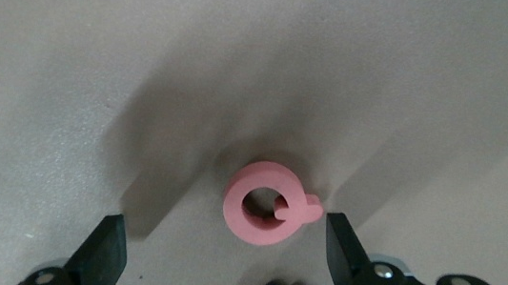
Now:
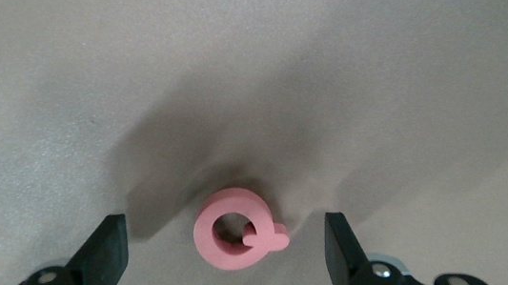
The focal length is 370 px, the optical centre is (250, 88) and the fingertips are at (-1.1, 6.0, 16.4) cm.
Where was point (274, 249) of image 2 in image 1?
[307, 221]
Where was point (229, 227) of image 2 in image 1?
[259, 201]
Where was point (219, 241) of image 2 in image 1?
[250, 217]
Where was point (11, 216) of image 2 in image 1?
[40, 207]
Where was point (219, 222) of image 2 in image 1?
[249, 198]
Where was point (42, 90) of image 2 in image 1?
[52, 77]
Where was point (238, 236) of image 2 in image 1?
[270, 211]
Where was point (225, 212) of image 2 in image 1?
[253, 187]
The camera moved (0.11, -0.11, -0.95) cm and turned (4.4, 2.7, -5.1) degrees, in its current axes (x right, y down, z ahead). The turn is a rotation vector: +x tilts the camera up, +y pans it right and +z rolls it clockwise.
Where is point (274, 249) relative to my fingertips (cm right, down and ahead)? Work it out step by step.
Match in image 1: (307, 221)
Lens distortion: small
With the camera's turn undone = (307, 221) rotated by (-4.4, -2.7, 5.1) degrees = (277, 257)
Shift in y = 257 - 249 = 8 px, too small to triangulate
Depth ≈ 15.1 cm
Right of the camera = (x - centre x) · depth / focal length = (274 - 250) · 15.1 / 370 = 1.0 cm
Down from the camera = (y - centre y) · depth / focal length = (249 - 88) · 15.1 / 370 = 6.6 cm
From the fingertips = (right, down, depth) - fingertips = (1.0, 6.6, 15.1) - (-1.1, 6.0, 16.4) = (2.1, 0.6, -1.3) cm
Would closing now pinch that exact spot? maybe
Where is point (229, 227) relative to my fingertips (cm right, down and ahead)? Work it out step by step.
Match in image 1: (259, 201)
Lens distortion: small
With the camera's turn undone = (259, 201) rotated by (-4.4, -2.7, 5.1) degrees = (230, 233)
Shift in y = 233 - 227 = 6 px, too small to triangulate
Depth ≈ 15.7 cm
Right of the camera = (x - centre x) · depth / focal length = (229 - 250) · 15.7 / 370 = -0.9 cm
Down from the camera = (y - centre y) · depth / focal length = (227 - 88) · 15.7 / 370 = 5.9 cm
From the fingertips = (right, down, depth) - fingertips = (-0.9, 5.9, 15.7) - (-1.1, 6.0, 16.4) = (0.2, -0.1, -0.7) cm
Would closing now pinch that exact spot? yes
